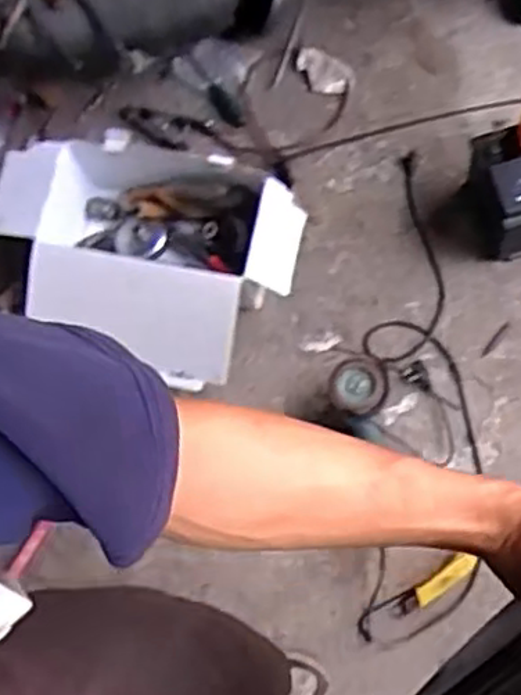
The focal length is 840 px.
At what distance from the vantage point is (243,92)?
5.800 feet

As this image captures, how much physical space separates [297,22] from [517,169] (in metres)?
0.678

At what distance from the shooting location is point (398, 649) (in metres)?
1.393

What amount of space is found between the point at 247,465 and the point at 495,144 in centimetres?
117.4

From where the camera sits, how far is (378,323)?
157.6 cm

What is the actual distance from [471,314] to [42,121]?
0.944 meters

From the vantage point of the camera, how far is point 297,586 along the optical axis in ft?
4.683

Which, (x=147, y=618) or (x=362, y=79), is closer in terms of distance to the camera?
(x=147, y=618)

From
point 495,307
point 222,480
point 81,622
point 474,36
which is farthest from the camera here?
point 474,36

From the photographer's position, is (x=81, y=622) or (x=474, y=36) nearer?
(x=81, y=622)

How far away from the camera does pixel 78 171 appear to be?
5.308ft

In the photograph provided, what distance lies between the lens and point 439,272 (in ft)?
5.333

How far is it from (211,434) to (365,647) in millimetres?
1077

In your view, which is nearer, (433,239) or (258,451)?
(258,451)

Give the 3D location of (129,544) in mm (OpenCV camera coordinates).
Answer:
(-59, 90, 394)

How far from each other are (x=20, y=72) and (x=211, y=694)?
137.3cm

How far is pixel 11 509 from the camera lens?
1.112 ft

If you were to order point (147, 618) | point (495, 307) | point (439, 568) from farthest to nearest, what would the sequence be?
point (495, 307) > point (439, 568) > point (147, 618)

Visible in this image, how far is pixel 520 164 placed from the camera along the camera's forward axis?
1.418 metres

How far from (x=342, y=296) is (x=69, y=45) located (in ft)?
2.091

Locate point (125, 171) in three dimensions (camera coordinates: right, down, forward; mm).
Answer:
(-244, -324, 1602)

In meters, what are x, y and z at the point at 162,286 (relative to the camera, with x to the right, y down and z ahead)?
(-0.162, -0.104, 1.473)

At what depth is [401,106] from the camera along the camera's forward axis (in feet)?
5.620
